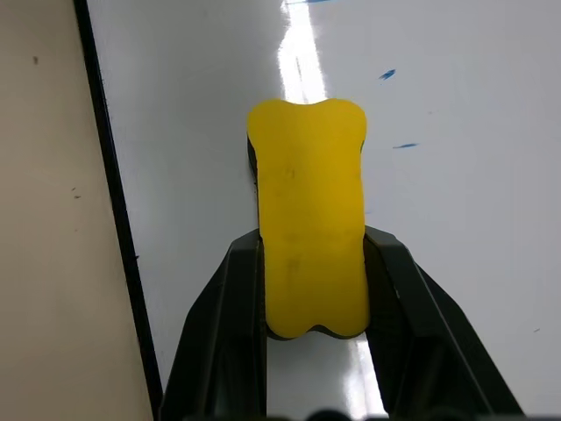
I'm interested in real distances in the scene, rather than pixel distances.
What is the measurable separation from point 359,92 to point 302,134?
0.138ft

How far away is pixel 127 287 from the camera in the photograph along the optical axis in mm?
111

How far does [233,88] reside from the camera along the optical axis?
0.399 ft

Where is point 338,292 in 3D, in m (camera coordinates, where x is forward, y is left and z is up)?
(0.084, -0.015, -0.020)

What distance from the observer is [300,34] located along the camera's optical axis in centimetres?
12.6

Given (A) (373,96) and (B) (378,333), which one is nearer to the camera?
(B) (378,333)

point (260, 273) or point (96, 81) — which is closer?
point (260, 273)

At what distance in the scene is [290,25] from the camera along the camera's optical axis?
126 mm

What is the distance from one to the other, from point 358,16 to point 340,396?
5.12 inches

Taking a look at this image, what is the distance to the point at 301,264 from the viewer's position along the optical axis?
0.282ft

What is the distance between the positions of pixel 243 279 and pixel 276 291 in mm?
15

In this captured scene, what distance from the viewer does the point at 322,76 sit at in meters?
0.125

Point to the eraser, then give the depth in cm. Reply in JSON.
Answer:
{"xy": [308, 228], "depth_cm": 8.9}

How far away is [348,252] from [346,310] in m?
0.014

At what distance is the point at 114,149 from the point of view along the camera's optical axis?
0.382 feet

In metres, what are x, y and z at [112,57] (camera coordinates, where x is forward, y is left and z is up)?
(0.121, 0.058, 0.054)

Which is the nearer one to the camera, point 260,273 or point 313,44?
point 260,273

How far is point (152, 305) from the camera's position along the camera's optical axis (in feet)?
0.357
